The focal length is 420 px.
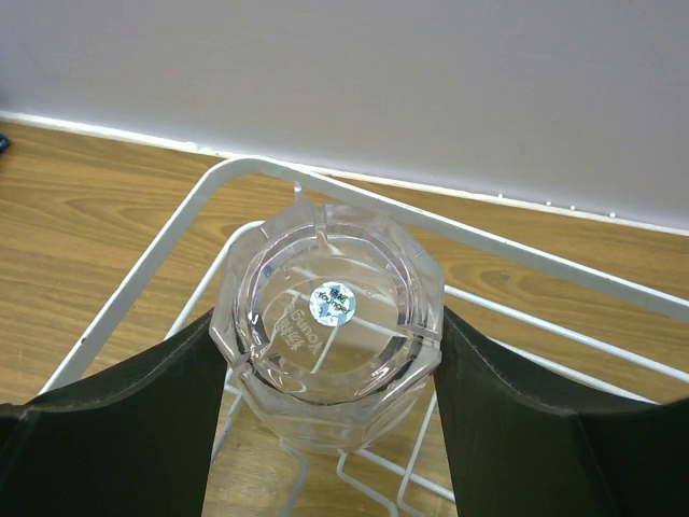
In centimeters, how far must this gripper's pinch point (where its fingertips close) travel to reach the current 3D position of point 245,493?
13.1

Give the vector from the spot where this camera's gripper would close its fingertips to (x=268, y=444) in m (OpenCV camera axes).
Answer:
(-0.037, 0.080, 0.080)

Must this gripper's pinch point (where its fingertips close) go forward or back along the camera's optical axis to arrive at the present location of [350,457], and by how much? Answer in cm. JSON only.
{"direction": "forward", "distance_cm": 7.5}

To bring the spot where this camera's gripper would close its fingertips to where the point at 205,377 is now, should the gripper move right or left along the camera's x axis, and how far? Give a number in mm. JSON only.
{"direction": "left", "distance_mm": 34}

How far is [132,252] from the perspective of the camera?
0.957 feet

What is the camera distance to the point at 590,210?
29.8cm

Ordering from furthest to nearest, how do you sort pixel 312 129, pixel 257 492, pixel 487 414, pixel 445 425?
pixel 312 129 → pixel 257 492 → pixel 445 425 → pixel 487 414

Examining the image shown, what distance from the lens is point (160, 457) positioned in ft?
0.30

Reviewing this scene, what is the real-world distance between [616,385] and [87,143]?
41.6 cm

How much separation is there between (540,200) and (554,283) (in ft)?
0.22

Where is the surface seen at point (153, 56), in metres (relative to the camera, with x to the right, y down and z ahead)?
(-0.132, -0.138, 0.284)

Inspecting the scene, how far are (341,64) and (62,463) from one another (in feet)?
0.81

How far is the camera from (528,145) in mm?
268

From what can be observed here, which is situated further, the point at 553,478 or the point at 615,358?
the point at 615,358

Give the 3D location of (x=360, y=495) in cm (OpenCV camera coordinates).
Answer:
(0.6, 12.1, 21.5)

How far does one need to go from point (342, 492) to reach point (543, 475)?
0.18 m

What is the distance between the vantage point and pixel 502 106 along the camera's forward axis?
250mm

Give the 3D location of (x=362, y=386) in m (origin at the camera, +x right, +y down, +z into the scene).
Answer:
(0.004, 0.035, 0.118)

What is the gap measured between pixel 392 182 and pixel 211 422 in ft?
0.75

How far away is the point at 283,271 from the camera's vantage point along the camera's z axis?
0.434 ft

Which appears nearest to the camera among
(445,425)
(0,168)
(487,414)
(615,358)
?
(487,414)

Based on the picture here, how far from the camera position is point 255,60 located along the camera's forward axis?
0.874 ft

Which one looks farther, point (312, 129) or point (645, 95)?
point (312, 129)

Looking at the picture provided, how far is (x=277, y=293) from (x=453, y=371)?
0.06 m

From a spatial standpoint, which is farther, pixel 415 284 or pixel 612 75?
pixel 612 75

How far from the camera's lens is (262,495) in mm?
217

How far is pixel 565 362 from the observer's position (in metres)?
0.24
